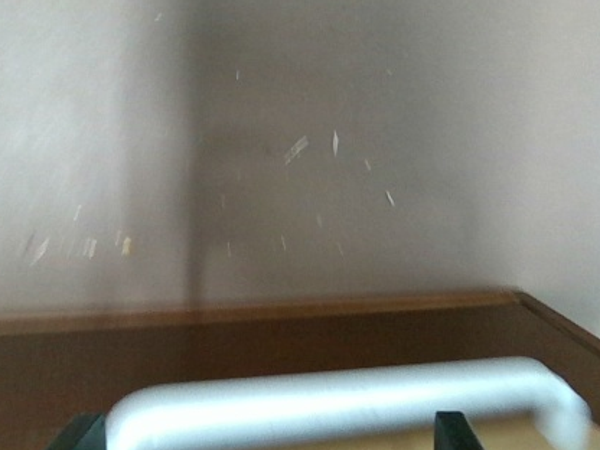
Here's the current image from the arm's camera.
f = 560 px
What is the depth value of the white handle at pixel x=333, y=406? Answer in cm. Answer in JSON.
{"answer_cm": 21.4}
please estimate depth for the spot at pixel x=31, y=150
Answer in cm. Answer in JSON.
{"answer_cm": 27.0}
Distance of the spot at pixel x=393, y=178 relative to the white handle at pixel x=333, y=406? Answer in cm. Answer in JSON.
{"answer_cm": 15.2}
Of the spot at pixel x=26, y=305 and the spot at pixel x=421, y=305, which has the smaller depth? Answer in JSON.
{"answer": "spot at pixel x=26, y=305"}
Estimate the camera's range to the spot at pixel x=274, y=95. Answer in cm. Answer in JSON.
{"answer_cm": 29.3}
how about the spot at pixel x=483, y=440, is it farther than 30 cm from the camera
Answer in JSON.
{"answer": false}
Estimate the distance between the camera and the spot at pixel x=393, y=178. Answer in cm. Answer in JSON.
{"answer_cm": 32.4}
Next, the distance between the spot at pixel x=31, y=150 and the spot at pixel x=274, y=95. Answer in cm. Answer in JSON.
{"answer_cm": 12.3}
